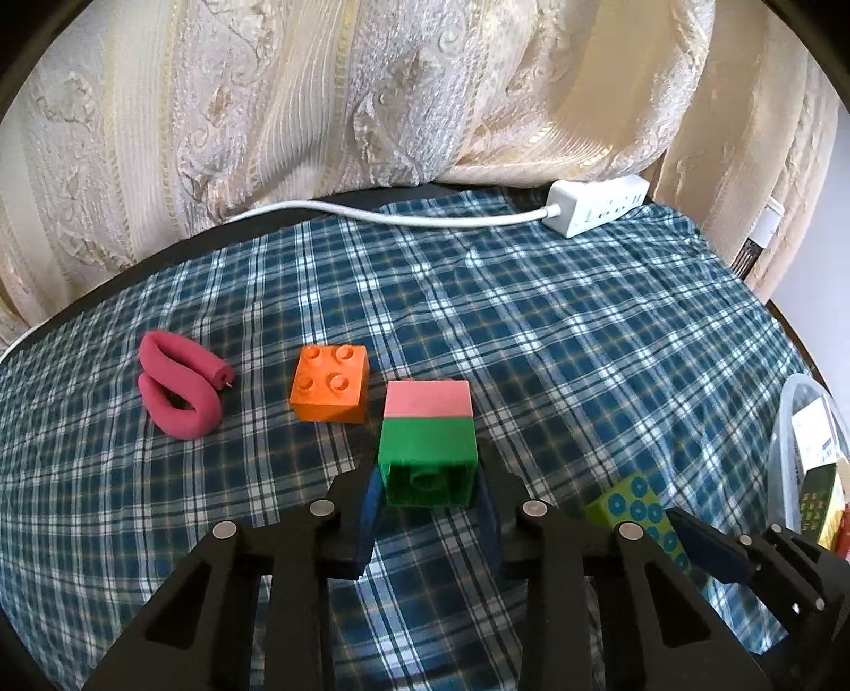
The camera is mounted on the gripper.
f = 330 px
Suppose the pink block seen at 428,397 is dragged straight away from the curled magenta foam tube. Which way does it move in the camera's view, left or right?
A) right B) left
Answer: A
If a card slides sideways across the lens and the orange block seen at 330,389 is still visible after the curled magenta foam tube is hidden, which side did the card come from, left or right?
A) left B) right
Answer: A
